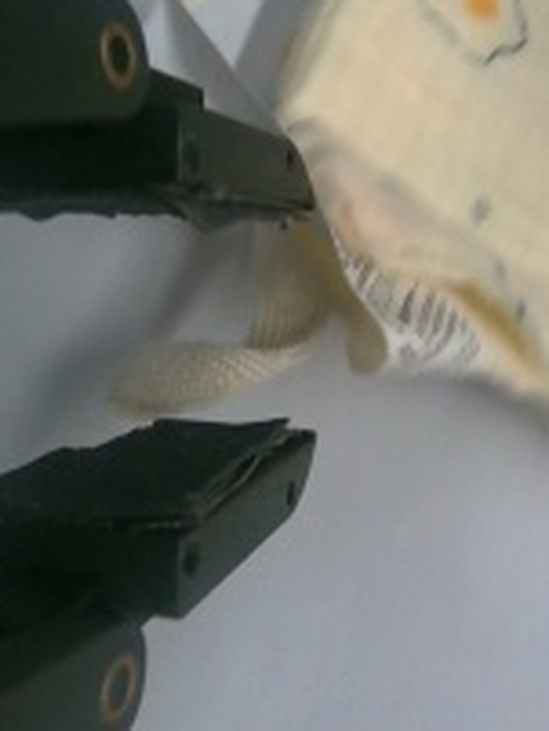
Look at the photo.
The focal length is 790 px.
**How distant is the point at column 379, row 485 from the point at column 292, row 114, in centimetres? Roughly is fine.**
7 cm.

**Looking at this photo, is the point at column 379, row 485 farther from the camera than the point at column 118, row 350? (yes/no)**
Yes.

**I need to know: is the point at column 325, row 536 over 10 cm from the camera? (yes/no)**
Yes.

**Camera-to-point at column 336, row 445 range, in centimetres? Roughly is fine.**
16 cm.

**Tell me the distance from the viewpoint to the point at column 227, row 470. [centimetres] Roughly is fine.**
8 cm.

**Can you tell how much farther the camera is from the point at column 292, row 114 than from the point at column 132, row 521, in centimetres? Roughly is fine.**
5 cm.

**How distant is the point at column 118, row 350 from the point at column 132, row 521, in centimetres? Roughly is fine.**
7 cm.

